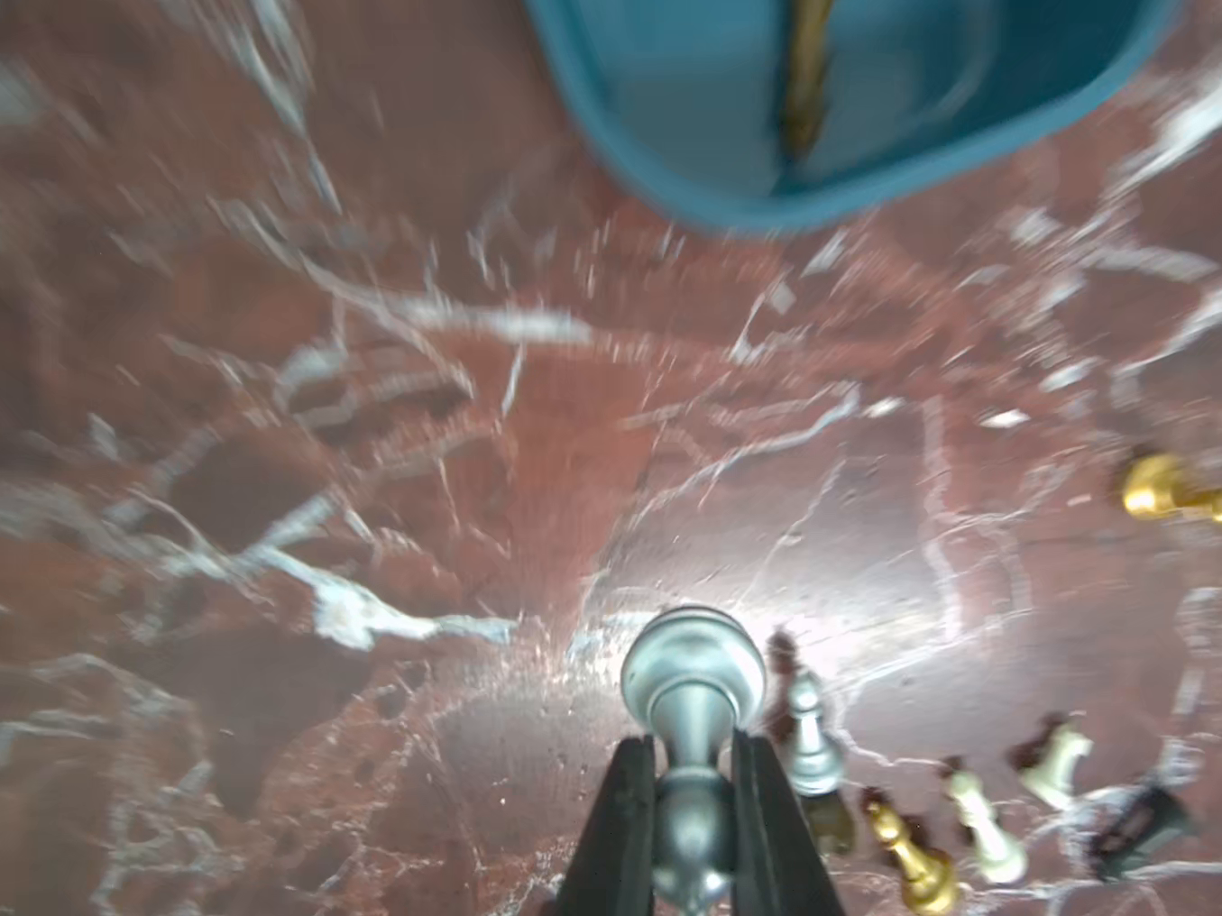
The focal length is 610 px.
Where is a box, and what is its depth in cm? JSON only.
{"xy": [641, 20], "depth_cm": 19.1}
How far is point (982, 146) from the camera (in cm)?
14.9
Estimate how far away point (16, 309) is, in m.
0.183
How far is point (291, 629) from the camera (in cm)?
20.8
